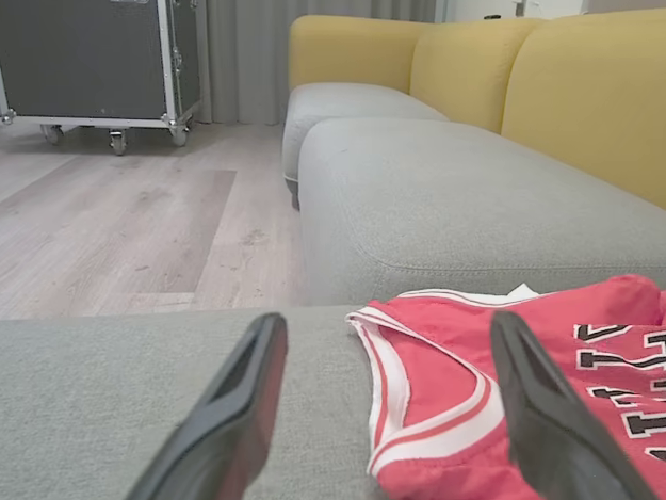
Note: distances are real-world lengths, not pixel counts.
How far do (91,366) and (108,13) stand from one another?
7.616 ft

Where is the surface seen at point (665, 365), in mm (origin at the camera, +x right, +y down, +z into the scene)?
(192, 66, 279)

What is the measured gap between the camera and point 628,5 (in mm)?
1490

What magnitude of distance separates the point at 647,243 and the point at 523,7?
182.2 cm

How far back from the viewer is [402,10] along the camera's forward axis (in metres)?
3.370

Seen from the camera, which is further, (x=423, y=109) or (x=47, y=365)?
(x=423, y=109)

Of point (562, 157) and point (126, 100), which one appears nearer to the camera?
point (562, 157)

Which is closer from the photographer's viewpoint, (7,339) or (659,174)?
(7,339)

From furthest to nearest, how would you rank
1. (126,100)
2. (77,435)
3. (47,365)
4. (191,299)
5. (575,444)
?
(126,100) → (191,299) → (47,365) → (77,435) → (575,444)

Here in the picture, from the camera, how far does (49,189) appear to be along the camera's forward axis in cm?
194.1

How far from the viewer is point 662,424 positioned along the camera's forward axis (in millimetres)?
246

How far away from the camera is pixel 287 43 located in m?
3.353

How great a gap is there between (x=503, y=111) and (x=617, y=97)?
23.62 inches

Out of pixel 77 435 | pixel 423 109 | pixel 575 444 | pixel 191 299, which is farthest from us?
pixel 423 109

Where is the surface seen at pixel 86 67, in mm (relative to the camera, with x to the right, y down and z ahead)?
(-1018, -755, 2317)

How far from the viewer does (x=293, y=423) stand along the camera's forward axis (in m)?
0.260

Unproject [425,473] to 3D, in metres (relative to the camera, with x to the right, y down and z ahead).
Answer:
(0.037, 0.090, 0.201)

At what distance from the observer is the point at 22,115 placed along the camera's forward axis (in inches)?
92.61

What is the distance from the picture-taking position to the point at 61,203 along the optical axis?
5.939 ft

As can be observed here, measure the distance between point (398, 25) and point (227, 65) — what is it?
121.3cm

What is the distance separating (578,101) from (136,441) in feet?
4.001

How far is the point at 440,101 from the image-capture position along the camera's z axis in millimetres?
2129

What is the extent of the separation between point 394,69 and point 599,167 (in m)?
1.755
